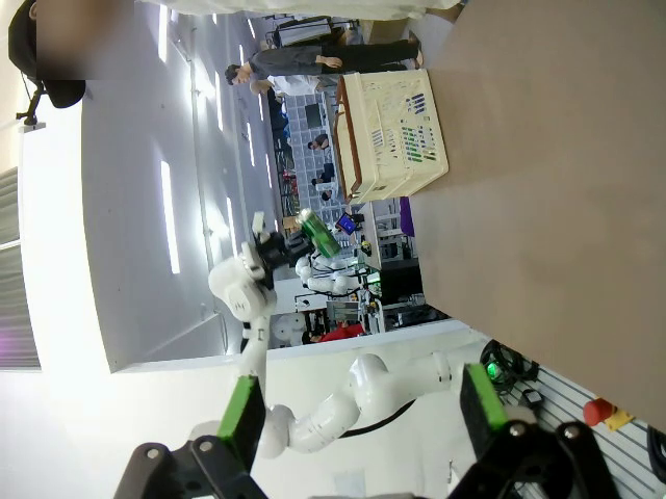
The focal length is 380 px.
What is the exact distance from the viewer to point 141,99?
2580 mm

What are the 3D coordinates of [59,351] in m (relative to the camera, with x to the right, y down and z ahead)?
(-1.668, 0.564, 1.803)

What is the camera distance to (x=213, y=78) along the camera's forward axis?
429.0 cm

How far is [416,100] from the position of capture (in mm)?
774

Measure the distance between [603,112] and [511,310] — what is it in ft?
1.251

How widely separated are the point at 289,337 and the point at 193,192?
2271 millimetres

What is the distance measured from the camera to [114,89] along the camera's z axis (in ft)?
7.234

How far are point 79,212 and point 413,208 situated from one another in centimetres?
184.6

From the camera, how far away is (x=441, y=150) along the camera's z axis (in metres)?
0.776

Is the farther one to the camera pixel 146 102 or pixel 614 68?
pixel 146 102

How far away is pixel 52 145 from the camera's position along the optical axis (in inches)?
70.48

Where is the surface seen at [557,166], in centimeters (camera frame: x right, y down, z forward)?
(27.8, -11.5, 40.1)

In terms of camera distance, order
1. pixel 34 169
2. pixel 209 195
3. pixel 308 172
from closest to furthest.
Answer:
pixel 34 169 → pixel 209 195 → pixel 308 172

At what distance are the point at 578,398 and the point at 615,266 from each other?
14.82 inches

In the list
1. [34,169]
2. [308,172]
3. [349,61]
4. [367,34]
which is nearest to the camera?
[34,169]

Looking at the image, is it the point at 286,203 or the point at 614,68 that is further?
the point at 286,203

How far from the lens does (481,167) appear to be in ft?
2.035

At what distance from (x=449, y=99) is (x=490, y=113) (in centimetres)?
17.9

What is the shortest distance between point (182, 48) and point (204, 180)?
153.2 cm

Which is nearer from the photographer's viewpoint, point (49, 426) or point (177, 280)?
point (49, 426)

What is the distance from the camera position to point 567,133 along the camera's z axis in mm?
363

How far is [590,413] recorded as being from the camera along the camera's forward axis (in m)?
0.393

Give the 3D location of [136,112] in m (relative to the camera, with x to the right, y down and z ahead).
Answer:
(-1.552, -1.152, 2.514)
